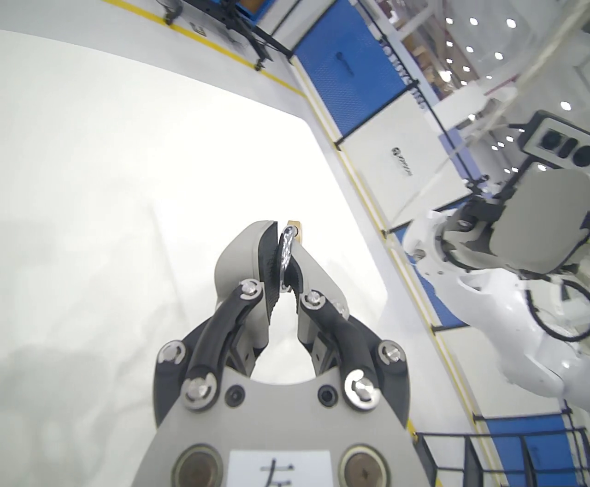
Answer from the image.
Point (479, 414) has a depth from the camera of 3.32 m.
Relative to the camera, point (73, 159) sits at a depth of 0.19 m.
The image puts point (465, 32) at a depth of 2.53 m.
